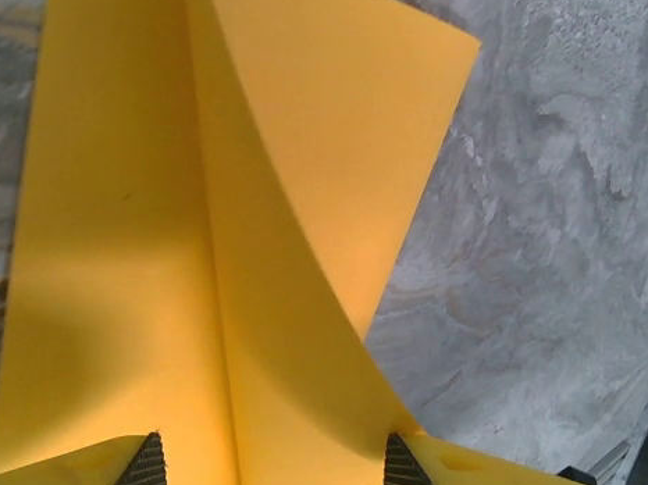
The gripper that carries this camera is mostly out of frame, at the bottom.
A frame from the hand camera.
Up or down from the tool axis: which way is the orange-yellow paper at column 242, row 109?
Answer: Up.
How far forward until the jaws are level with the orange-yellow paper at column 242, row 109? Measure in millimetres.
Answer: Approximately 28 millimetres.
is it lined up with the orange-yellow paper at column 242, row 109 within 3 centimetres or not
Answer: No
